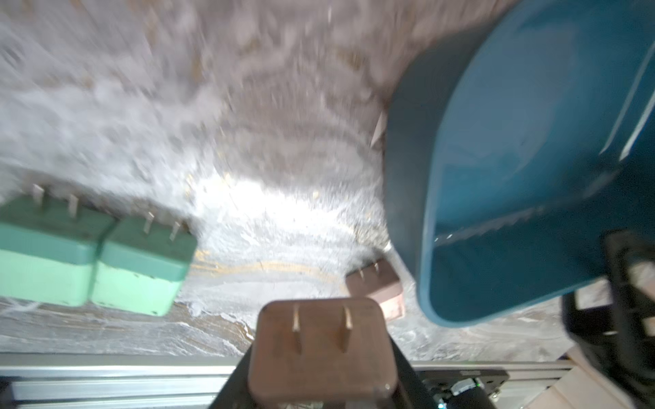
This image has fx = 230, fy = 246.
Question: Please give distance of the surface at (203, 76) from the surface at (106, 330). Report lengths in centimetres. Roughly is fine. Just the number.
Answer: 18

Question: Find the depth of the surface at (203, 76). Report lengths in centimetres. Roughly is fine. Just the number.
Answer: 11

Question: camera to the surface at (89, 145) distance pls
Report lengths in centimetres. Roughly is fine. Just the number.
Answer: 11

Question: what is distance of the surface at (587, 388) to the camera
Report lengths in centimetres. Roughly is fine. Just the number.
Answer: 44

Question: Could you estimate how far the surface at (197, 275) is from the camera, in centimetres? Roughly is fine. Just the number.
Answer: 16

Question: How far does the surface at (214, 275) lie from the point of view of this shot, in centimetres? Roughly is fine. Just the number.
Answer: 17

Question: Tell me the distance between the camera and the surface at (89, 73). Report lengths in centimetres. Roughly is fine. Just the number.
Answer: 10

